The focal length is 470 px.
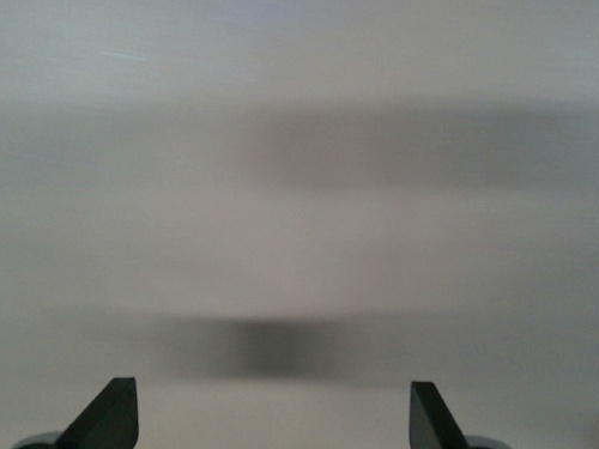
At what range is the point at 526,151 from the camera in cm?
16.9

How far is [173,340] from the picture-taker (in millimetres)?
199

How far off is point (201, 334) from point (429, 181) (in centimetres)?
11.3

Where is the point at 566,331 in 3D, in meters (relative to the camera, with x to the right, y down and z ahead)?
(0.110, 0.044, 0.189)

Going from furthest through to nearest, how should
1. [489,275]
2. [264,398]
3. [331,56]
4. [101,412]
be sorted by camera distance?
1. [264,398]
2. [489,275]
3. [331,56]
4. [101,412]

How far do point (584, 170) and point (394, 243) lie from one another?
7.5 cm

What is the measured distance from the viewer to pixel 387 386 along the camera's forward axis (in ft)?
0.66

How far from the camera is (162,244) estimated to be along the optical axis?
187 millimetres

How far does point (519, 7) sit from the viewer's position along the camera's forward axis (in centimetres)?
15.5

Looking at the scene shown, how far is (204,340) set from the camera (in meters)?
0.20

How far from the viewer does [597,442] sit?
20.3cm

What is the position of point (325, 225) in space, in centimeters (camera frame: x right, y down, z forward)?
(1.0, 0.0, 18.1)

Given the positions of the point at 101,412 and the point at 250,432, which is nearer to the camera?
the point at 101,412

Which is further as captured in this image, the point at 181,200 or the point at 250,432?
the point at 250,432

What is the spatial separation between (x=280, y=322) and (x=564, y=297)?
4.57 inches

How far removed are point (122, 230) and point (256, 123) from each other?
6.9 centimetres

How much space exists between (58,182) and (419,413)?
0.15 meters

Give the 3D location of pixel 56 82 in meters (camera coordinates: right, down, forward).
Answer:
(-0.089, -0.053, 0.171)

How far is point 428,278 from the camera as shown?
18.5 centimetres

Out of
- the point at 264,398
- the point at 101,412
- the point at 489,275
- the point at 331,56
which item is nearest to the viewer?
the point at 101,412

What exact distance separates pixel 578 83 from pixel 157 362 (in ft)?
0.65

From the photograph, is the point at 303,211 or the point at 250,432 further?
the point at 250,432

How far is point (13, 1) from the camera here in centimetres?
16.3
